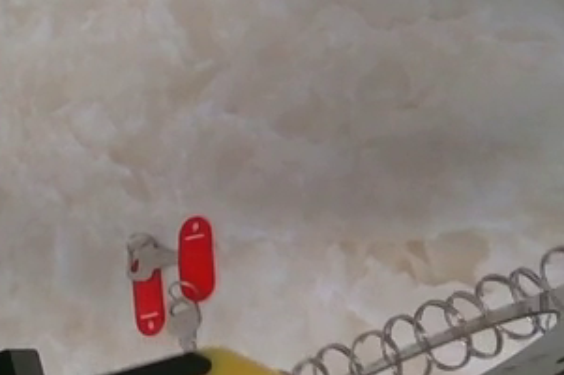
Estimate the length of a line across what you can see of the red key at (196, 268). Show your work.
True span ≈ 4.8 cm
Edge pixels: (196, 216), (196, 300)
Span in pixels = 300 − 216 = 84 px
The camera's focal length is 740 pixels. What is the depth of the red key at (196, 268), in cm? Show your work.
Distance = focal length × true span ÷ span in pixels = 740 × 4.8 ÷ 84 = 42.3 cm
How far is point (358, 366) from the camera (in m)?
0.35
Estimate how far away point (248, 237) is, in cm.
40.5
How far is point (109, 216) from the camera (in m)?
0.47
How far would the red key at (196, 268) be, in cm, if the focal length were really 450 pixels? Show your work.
Distance = focal length × true span ÷ span in pixels = 450 × 4.8 ÷ 84 = 25.7 cm
